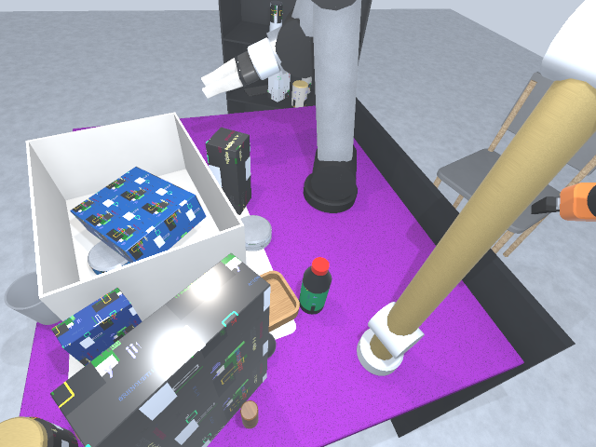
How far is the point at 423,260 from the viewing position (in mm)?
754

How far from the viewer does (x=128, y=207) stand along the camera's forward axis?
0.63 meters

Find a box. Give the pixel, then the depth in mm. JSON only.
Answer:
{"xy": [140, 214], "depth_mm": 610}

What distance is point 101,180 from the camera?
0.79m

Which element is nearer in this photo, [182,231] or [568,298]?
[182,231]

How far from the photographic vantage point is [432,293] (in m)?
0.41

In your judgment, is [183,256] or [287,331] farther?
[287,331]

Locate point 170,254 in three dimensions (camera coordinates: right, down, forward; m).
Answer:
(-0.201, 0.049, 0.511)

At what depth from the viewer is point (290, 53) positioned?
0.63 meters

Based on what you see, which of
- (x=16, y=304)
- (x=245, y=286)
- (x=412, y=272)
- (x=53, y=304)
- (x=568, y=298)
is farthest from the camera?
(x=568, y=298)

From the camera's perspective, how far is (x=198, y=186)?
80.1 centimetres

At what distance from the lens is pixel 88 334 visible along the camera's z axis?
16.82 inches

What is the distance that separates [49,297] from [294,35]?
0.59 m

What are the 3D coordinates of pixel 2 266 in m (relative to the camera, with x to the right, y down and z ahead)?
(-1.368, 0.200, 1.496)

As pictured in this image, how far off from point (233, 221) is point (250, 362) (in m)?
0.26

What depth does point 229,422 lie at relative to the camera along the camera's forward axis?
1.663ft

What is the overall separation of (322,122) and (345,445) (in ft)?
3.64

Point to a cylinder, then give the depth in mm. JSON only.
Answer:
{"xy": [250, 414], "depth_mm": 459}

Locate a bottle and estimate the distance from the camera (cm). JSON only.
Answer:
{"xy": [315, 286], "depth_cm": 56.7}

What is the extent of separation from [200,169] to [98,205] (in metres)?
0.21
